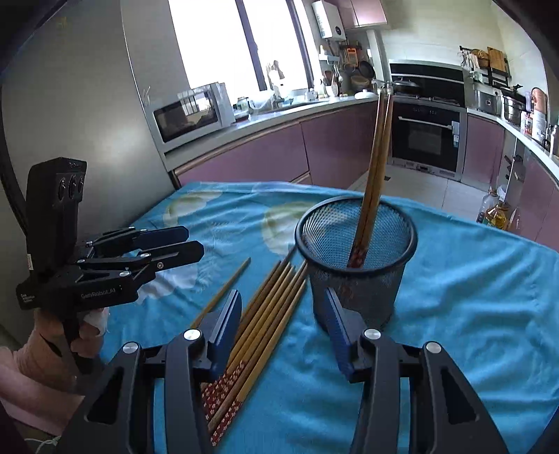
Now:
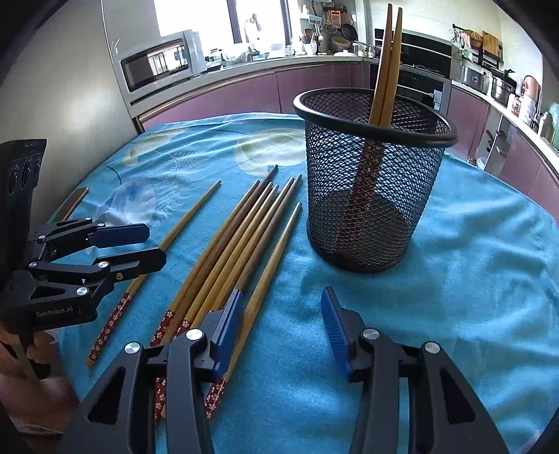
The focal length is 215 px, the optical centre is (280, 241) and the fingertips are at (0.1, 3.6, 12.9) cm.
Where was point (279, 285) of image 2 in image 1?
[288, 346]
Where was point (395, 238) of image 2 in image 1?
[378, 310]
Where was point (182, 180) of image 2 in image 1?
[219, 251]
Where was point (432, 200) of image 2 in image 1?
[420, 272]
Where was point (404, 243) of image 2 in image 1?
[387, 314]
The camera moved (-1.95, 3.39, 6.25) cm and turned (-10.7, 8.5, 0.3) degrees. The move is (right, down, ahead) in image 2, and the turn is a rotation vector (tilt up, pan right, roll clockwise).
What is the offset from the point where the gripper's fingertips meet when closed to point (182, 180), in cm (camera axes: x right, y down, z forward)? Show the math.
Same point in image 1: (219, 251)
Lens distortion: too large to triangulate
Estimated depth ≈ 23.7 cm
Right of the camera ≈ -12.0 cm
Down from the camera ≈ -7.6 cm
Offset = (right, down, depth) - fingertips = (-12.0, -7.6, 23.7) - (0.1, 3.6, 12.9) = (-12.1, -11.2, 10.8) cm
Between the fingers? no
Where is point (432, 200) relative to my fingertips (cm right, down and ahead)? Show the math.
Same point in image 1: (420, 272)
Lens distortion: too large to triangulate
Estimated depth ≈ 17.1 cm
Right of the camera ≈ 15.0 cm
Down from the camera ≈ -4.1 cm
Offset = (right, down, depth) - fingertips = (15.0, -4.1, 17.1) - (0.1, 3.6, 12.9) = (14.9, -7.7, 4.2) cm
Between the fingers? no
